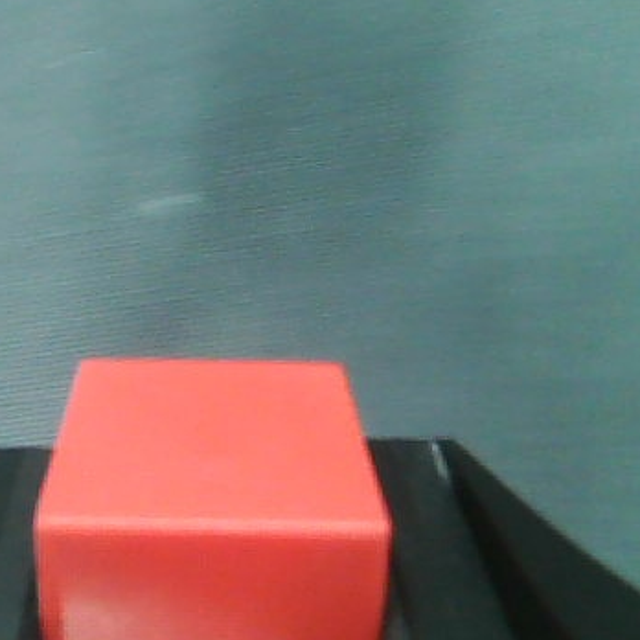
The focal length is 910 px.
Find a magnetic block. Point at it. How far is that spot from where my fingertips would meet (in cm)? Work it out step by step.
Where the fingertips would meet: at (198, 485), depth: about 12.0 cm
Magnetic block: at (212, 523), depth: about 8.3 cm
Ahead = object depth - fingertip depth = 8.3 - 12.0 = -3.7 cm
Right of the fingertips: about 0.1 cm
Down from the fingertips: about -0.6 cm
Distance = sqrt(ahead^2 + right^2 + down^2) = sqrt((-3.7)^2 + 0.1^2 + (-0.6)^2) = 3.7 cm
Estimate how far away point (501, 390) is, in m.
0.210
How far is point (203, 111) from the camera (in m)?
0.217
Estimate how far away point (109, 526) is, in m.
0.083
